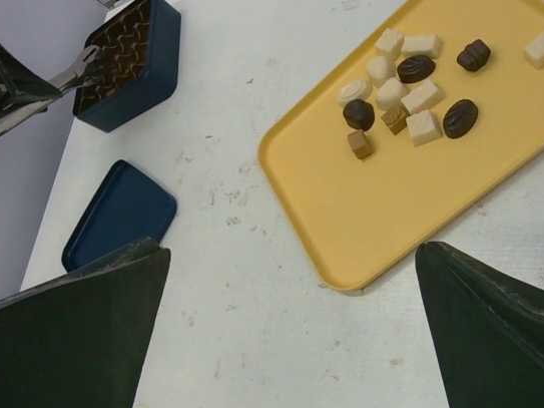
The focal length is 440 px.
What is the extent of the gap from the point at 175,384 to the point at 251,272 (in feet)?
0.496

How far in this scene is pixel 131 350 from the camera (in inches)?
4.84

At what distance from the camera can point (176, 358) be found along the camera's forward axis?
19.65 inches

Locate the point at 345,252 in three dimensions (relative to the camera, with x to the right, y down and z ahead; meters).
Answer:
(0.070, 0.045, 0.410)

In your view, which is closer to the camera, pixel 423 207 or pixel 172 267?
pixel 423 207

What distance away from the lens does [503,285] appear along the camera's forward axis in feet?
0.313

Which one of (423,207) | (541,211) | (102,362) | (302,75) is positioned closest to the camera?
(102,362)

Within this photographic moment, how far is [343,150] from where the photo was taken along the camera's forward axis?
0.448 metres

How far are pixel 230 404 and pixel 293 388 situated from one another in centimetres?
7.5

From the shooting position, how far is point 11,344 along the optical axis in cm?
7.3

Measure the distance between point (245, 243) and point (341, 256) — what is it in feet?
0.405

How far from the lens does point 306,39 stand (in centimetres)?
53.8

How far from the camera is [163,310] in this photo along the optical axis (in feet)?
1.761

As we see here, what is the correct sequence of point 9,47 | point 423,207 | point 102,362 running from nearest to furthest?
point 102,362 < point 423,207 < point 9,47

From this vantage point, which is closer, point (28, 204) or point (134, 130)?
point (134, 130)

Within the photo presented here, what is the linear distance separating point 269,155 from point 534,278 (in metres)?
0.300

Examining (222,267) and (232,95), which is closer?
(222,267)

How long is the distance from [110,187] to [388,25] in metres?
0.477

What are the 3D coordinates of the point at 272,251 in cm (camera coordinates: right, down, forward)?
(0.1, 5.0, 46.6)

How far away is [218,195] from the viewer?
0.543 m

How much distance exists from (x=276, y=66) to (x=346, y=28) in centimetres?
10.2

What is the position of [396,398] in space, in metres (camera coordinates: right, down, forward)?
(0.099, 0.155, 0.343)

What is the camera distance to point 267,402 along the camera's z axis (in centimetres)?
41.2
